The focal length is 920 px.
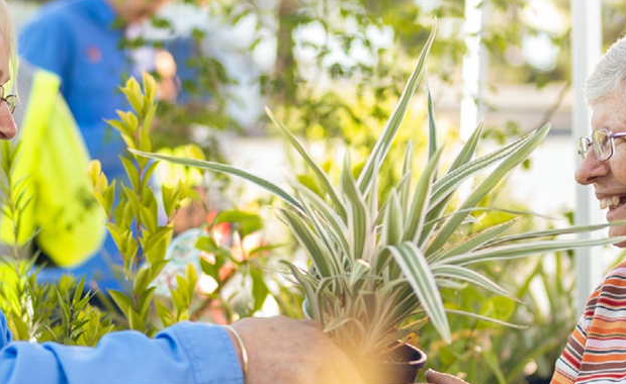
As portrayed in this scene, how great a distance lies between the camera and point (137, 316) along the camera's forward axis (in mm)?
2172

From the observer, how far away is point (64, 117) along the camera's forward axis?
3.59 metres

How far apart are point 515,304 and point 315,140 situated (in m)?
1.18

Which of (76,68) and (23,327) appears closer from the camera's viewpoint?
(23,327)

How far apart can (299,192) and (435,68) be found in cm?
248

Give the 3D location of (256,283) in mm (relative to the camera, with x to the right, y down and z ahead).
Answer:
(-159, 257, 2566)

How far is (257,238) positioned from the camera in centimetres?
313

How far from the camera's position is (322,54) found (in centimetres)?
364

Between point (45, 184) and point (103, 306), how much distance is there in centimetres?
66

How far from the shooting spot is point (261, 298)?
2548 millimetres

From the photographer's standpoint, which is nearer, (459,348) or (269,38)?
(459,348)

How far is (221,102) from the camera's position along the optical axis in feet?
13.2

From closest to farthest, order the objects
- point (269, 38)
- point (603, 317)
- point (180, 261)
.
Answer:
point (603, 317) < point (180, 261) < point (269, 38)

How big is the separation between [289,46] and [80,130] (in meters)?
1.16

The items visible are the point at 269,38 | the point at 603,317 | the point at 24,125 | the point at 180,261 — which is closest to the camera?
the point at 603,317

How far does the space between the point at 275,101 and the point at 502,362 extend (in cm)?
149

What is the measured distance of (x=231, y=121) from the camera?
13.4 ft

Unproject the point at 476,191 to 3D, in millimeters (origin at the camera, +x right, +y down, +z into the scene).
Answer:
(303, -1, 1707)

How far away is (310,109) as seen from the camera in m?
3.85

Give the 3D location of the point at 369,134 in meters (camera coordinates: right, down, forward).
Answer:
(0.23, -0.24, 3.82)

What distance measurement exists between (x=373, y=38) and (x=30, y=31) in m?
1.88

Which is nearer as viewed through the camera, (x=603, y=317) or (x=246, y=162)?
(x=603, y=317)

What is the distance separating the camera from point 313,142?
419 centimetres
